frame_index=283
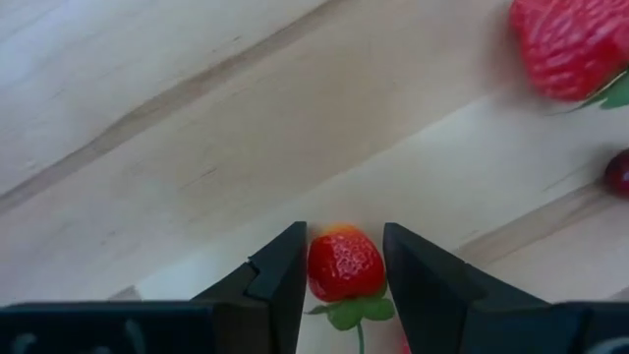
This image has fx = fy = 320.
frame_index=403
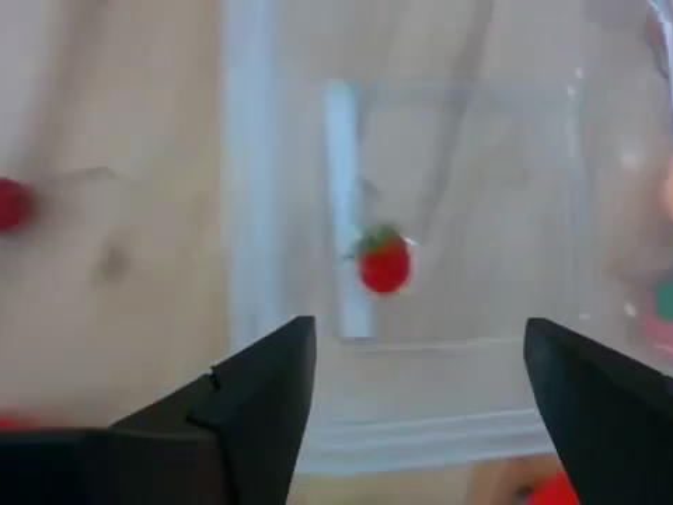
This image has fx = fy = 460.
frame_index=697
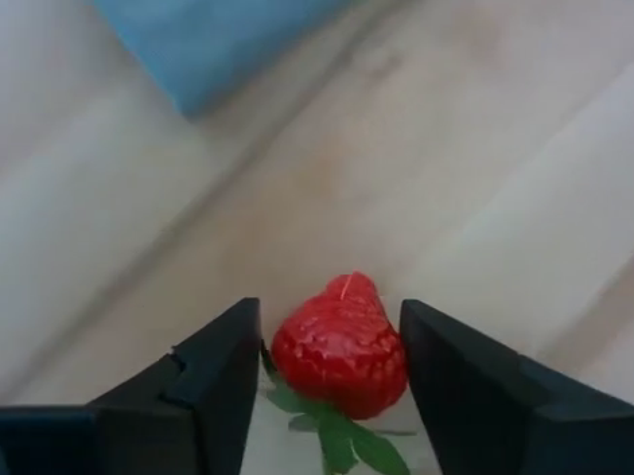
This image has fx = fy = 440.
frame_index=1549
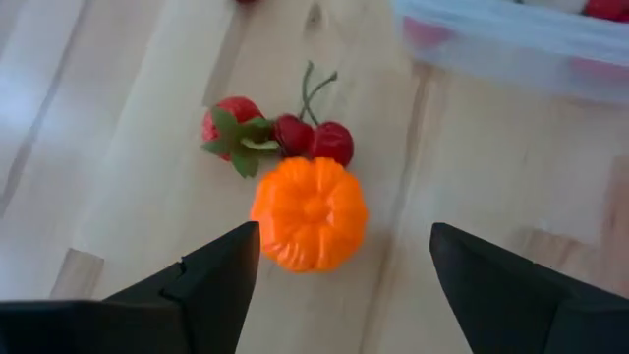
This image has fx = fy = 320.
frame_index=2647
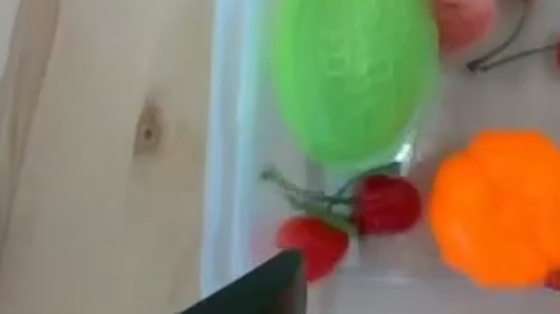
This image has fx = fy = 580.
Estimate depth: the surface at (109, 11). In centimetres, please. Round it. 21
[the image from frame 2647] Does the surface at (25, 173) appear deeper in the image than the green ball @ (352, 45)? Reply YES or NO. YES
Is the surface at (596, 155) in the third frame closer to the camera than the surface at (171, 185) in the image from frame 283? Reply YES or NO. NO
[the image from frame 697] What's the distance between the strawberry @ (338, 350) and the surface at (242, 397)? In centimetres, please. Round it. 2
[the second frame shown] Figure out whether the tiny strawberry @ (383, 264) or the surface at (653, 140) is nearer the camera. tiny strawberry @ (383, 264)
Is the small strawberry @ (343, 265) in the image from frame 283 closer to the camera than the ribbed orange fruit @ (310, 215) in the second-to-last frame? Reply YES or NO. YES
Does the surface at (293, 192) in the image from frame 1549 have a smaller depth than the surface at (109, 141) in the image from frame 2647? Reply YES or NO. YES
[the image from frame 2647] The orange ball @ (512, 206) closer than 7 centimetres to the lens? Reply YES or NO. NO
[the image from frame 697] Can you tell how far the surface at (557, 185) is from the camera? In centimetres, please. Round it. 13
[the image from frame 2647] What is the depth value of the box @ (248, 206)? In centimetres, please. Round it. 15
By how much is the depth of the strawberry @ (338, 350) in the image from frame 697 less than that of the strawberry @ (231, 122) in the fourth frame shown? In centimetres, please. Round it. 5
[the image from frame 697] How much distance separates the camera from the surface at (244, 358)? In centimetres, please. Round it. 8
